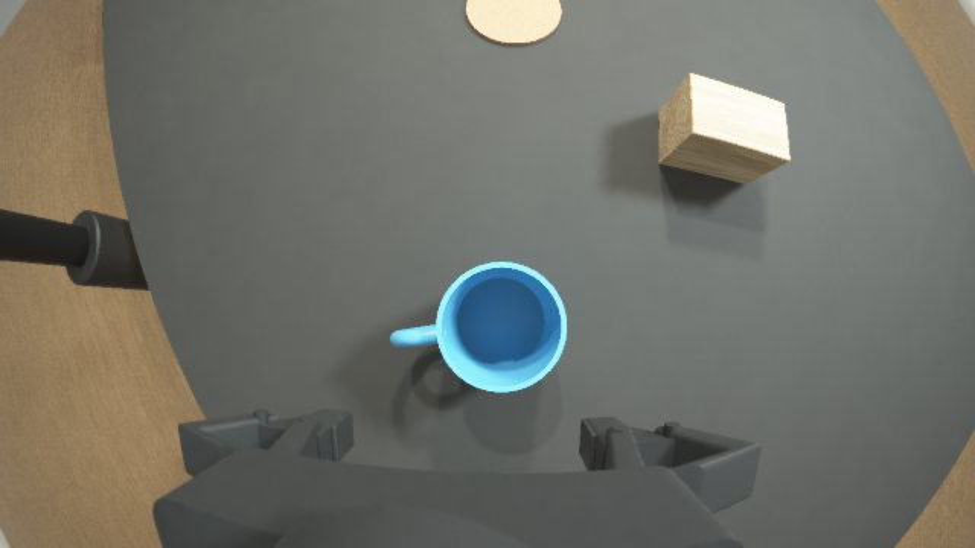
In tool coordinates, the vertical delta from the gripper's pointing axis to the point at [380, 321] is 18 mm up.
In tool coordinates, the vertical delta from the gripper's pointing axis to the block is 156 mm up.
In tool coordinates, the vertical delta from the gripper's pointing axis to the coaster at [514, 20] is 290 mm up.
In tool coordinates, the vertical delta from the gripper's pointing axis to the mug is 14 mm up.
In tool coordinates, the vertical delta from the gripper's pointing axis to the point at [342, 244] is 80 mm up.
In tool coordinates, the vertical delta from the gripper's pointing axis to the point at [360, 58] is 257 mm up.
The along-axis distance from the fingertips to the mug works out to 190 mm.
